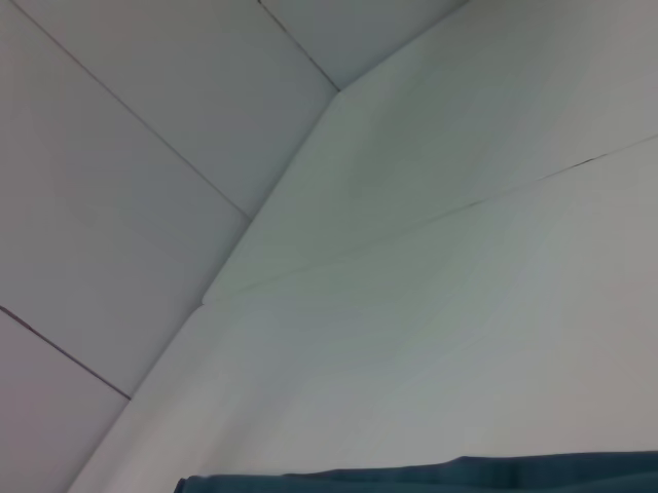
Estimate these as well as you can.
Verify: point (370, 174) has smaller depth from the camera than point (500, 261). no
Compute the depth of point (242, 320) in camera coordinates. approx. 83.8 cm
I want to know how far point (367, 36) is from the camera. approx. 119.9 cm
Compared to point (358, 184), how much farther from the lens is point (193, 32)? approx. 28.1 cm
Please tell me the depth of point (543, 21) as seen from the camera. approx. 77.4 cm
